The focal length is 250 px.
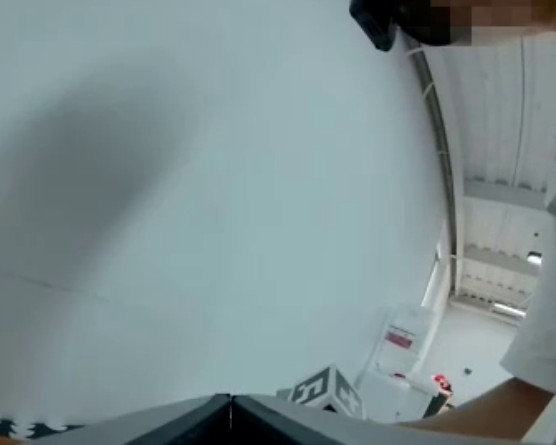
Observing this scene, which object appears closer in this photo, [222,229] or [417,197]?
[222,229]

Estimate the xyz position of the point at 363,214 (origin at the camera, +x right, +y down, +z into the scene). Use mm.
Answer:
(364, -41, 1086)

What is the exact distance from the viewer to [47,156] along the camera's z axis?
297 millimetres

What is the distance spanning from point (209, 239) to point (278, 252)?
0.779ft

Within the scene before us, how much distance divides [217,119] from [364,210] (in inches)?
30.49

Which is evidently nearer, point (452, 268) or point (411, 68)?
point (411, 68)

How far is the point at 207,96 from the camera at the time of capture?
0.511 metres

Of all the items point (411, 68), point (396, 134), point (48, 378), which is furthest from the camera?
point (411, 68)

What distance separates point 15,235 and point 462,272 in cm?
570.3

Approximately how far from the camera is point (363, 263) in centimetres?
115.0

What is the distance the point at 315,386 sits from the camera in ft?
0.754

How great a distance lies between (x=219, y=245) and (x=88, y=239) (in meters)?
0.280

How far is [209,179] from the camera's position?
0.527 meters

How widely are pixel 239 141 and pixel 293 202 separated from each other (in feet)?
0.808

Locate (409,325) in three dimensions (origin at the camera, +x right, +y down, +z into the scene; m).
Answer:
(0.854, 0.608, 1.447)

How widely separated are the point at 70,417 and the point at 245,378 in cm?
49.9

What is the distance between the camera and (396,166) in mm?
1347

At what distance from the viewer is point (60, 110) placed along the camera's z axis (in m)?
0.306

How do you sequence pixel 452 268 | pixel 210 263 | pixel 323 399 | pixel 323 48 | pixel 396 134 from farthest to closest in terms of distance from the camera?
1. pixel 452 268
2. pixel 396 134
3. pixel 323 48
4. pixel 210 263
5. pixel 323 399

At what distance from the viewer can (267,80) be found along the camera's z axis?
63.1 cm

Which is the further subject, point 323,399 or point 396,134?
point 396,134

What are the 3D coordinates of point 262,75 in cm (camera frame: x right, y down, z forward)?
(-2.9, -37.8, 61.9)

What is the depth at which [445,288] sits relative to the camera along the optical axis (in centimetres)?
458.1
